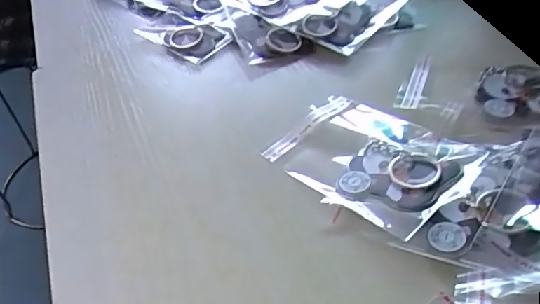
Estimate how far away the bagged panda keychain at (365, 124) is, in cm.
26.3
